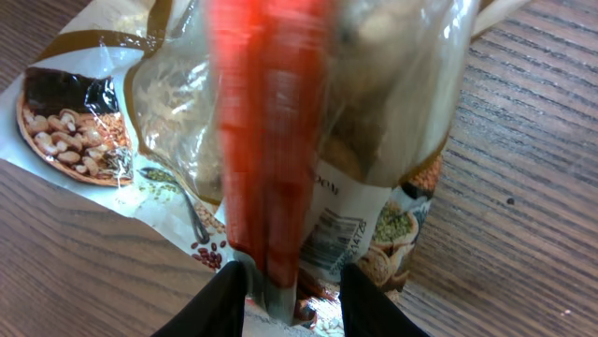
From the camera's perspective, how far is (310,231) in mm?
86

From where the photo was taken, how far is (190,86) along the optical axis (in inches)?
3.19

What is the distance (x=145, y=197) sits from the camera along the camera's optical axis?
105mm

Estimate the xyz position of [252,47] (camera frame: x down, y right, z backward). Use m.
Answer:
(-0.027, -0.010, -0.068)

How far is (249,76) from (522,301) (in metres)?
0.107

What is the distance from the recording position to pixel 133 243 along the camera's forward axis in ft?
0.472

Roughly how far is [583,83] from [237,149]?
0.098 m

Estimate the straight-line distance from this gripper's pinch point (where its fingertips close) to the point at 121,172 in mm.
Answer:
67

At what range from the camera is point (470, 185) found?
9.6 cm

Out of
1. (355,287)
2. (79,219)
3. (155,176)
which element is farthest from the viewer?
(79,219)

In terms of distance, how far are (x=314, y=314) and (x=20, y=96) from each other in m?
0.112

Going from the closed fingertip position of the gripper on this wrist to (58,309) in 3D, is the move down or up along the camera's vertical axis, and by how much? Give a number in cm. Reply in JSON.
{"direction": "down", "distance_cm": 4.4}

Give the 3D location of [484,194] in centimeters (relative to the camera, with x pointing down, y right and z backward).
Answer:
(0.9, 6.0, -9.5)

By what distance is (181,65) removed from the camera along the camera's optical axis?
0.270ft

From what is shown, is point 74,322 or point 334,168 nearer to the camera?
point 334,168

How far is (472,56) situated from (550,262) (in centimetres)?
6.7

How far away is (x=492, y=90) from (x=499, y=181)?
2.8cm

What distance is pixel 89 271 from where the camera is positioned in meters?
0.155

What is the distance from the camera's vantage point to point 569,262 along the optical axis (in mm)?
90

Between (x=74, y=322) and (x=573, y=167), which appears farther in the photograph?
(x=74, y=322)

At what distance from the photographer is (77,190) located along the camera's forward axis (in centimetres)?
10.1

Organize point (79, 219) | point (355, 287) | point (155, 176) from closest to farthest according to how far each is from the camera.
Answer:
1. point (355, 287)
2. point (155, 176)
3. point (79, 219)

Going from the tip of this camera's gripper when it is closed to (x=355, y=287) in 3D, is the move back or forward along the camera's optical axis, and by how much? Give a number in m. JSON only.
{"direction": "back", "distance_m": 0.019}

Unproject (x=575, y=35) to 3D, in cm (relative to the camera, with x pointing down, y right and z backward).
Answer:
(-3.7, 7.8, -8.4)

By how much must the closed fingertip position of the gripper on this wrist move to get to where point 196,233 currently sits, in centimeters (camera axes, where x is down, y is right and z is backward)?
(-1.1, -3.5, -1.2)

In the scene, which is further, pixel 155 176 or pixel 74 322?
pixel 74 322

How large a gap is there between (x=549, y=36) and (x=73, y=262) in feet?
0.727
